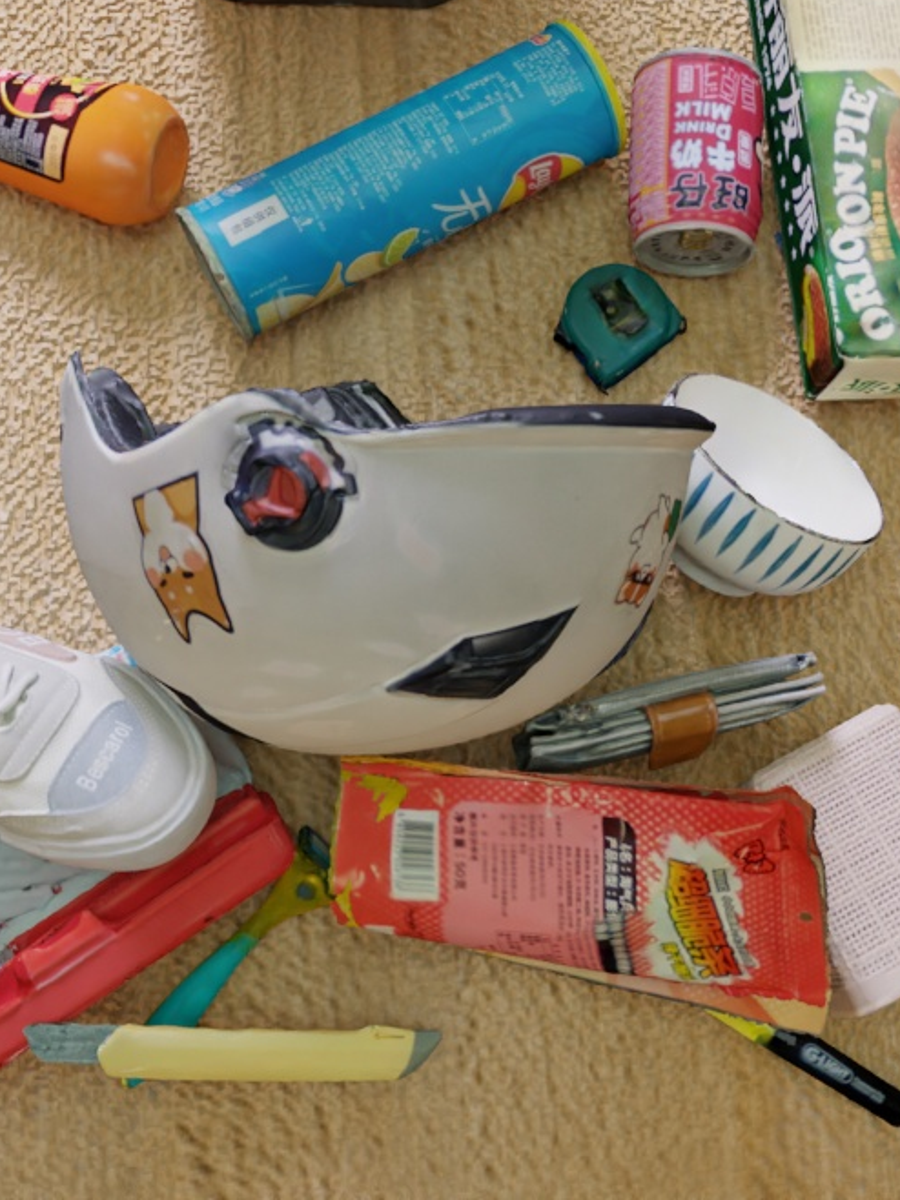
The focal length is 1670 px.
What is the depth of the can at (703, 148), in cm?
82.2
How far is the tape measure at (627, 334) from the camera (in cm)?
82.3
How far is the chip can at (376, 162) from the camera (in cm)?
80.5
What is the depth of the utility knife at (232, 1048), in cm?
70.3
